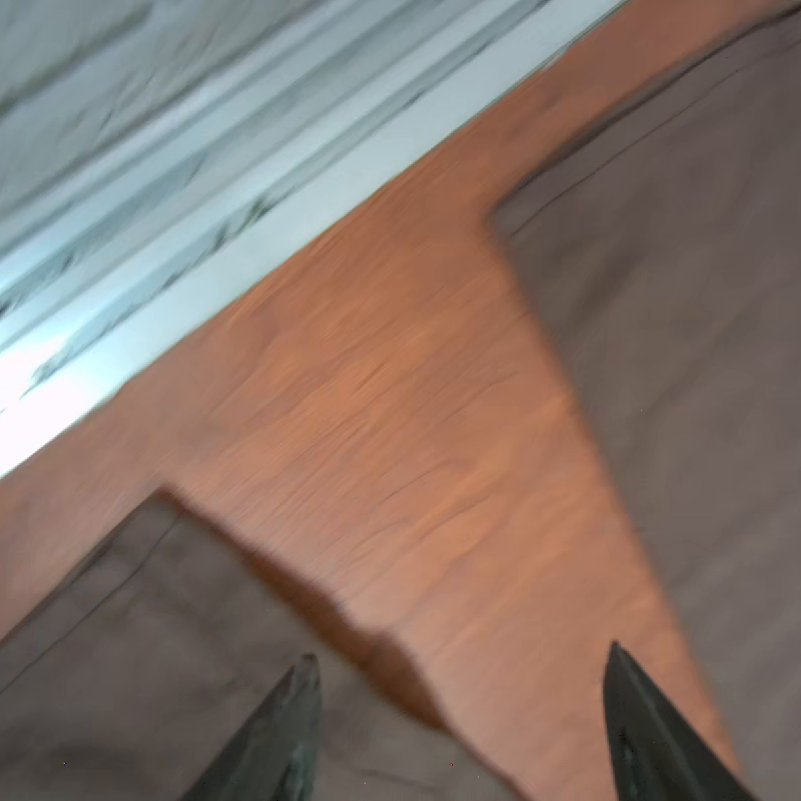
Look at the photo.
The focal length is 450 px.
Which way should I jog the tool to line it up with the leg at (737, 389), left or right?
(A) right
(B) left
A
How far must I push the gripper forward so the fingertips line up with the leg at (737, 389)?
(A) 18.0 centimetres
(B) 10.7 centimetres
A
